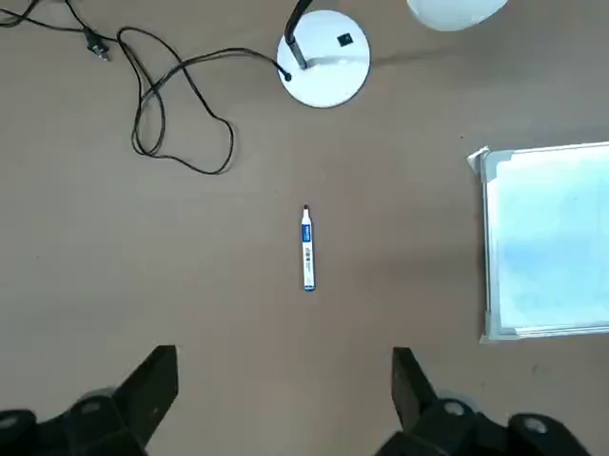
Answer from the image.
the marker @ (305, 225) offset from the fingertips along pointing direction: 432mm
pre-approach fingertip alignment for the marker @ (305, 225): Right: 1mm, then up: 8mm
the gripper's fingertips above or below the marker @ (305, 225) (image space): Below
